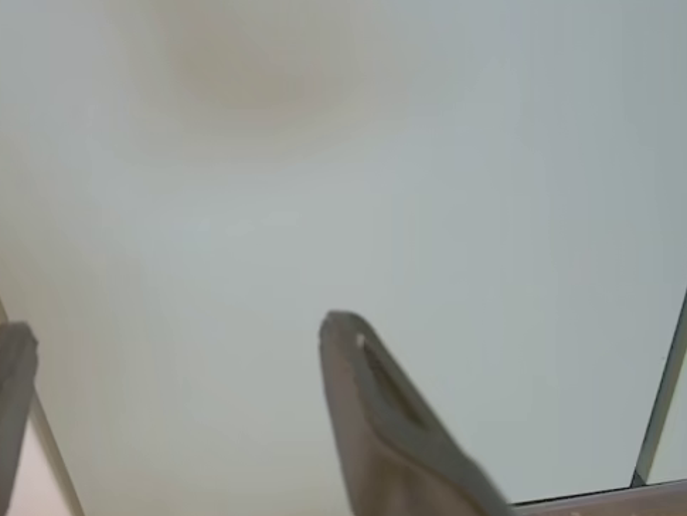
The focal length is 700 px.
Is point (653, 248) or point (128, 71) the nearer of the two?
point (128, 71)

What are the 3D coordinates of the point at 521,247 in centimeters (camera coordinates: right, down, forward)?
(9.6, -0.6, 41.9)

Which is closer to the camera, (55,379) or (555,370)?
(55,379)

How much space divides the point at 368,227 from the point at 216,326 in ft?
0.343

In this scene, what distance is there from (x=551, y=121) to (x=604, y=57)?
3.6 centimetres

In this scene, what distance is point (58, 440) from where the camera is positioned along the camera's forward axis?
16.85 inches

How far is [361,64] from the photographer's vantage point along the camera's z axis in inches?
13.14

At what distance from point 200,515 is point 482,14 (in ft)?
1.239

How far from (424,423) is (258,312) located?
321 millimetres

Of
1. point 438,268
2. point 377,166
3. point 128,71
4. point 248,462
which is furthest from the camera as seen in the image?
point 248,462

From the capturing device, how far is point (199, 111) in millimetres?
327

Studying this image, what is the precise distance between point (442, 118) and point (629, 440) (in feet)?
0.996

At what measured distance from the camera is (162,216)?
354 mm

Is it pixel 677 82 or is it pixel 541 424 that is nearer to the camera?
pixel 677 82

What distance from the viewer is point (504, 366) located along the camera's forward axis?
471mm

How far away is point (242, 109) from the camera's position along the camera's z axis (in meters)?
0.332

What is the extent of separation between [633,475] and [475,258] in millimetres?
258

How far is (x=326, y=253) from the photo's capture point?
0.392 metres

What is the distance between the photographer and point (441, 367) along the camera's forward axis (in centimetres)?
46.0

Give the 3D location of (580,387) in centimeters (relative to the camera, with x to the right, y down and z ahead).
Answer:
(14.9, 8.4, 49.6)

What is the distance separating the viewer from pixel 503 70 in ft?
1.159

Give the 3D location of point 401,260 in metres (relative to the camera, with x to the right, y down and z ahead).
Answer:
(0.031, 0.001, 0.405)

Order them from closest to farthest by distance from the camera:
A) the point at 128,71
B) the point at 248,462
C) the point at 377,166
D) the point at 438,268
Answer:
the point at 128,71, the point at 377,166, the point at 438,268, the point at 248,462
